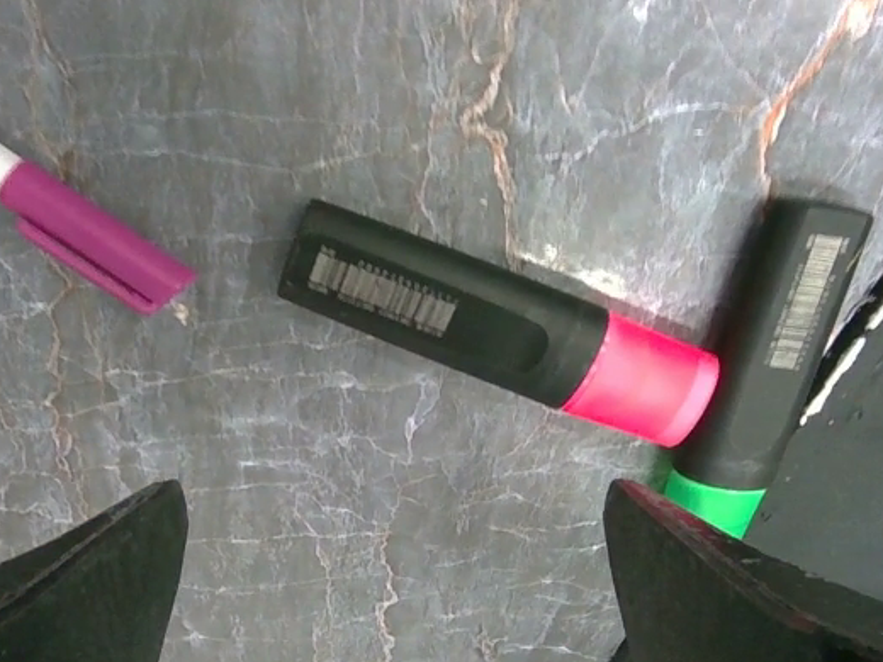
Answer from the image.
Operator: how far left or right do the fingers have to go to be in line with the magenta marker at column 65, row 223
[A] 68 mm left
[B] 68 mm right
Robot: A
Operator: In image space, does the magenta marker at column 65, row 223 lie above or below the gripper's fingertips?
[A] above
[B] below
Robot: A
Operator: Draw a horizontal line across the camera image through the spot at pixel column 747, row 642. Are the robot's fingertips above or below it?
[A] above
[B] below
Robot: A
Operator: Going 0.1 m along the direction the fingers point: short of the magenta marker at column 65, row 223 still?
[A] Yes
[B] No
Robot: B
